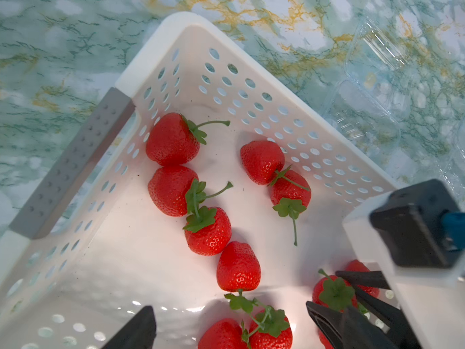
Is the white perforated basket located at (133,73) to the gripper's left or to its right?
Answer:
left
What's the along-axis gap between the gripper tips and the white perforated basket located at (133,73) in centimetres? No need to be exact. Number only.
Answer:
8
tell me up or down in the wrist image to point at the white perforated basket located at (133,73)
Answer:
up
